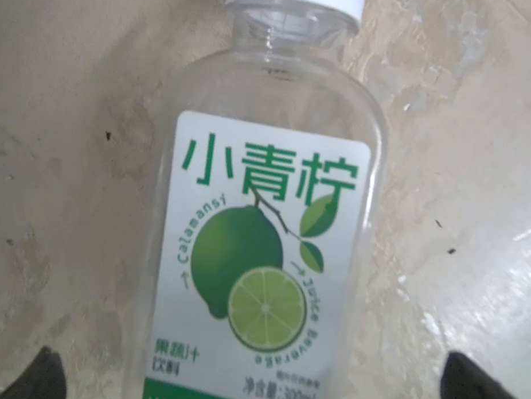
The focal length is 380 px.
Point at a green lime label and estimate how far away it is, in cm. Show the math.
Location: (268, 188)
Edge pixels: (158, 279), (342, 312)
Span in the image = √((342 − 158)² + (312 − 279)²) = 187 px
Physical span ≈ 5.2 cm
Depth = focal length × physical span / span in the image = 380 × 5.2 / 187 = 10.6 cm
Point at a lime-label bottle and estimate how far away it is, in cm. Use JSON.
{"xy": [271, 126], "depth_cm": 10.0}
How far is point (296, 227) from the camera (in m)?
0.105
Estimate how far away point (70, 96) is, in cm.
15.1
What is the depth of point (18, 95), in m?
0.153
